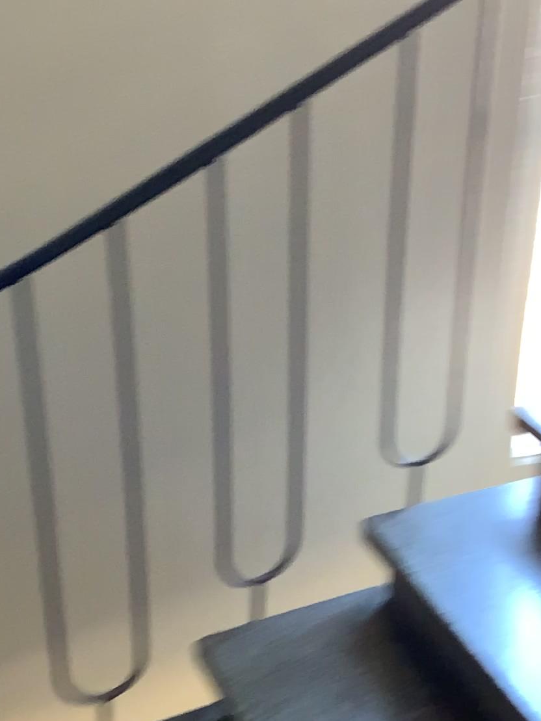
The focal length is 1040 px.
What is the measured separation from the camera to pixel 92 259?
6.18 feet

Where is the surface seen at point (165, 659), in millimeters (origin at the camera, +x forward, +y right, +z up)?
(2329, -232, -658)

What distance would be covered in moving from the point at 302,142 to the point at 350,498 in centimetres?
94

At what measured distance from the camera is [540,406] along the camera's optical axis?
1948 mm

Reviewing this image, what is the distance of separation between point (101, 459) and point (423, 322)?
2.36 feet

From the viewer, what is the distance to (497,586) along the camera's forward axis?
172cm

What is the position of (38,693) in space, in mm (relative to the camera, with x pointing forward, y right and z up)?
(2270, -496, -711)

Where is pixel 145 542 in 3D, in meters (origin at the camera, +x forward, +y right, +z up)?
(2.19, -0.26, -0.38)

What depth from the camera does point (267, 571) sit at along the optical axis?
91.7 inches

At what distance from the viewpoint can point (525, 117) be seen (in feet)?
7.39

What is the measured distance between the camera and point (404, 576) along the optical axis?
1.76 meters

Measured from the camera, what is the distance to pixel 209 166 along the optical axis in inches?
72.2

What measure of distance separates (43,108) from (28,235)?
22 centimetres

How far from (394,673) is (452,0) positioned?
3.67ft

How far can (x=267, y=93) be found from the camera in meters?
1.83

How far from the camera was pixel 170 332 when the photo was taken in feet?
6.57
